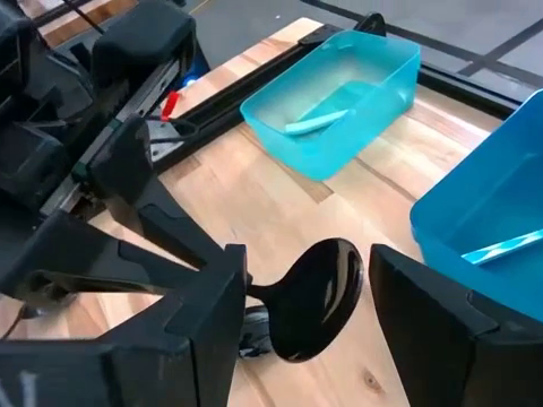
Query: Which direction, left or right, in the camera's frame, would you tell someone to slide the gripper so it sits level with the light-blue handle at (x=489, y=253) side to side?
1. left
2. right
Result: 2
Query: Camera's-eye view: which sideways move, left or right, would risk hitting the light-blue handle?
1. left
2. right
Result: 2
